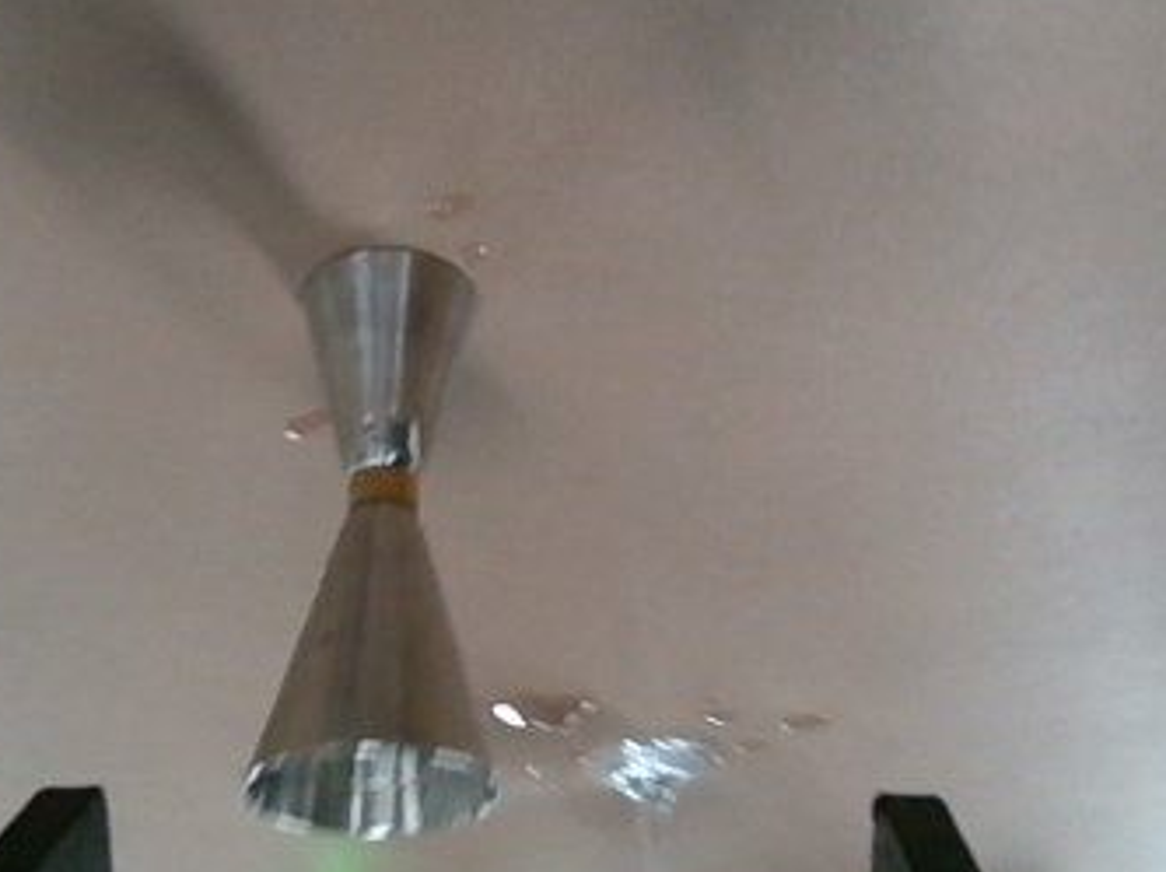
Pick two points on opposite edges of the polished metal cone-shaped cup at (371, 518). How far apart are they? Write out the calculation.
Physical span ~ 12.3 cm
Opposite edges: (371, 250), (371, 838)
Apparent span = 838 - 250 = 588 px
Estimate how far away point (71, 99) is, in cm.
25.3
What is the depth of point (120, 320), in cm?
31.4
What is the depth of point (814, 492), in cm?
40.8
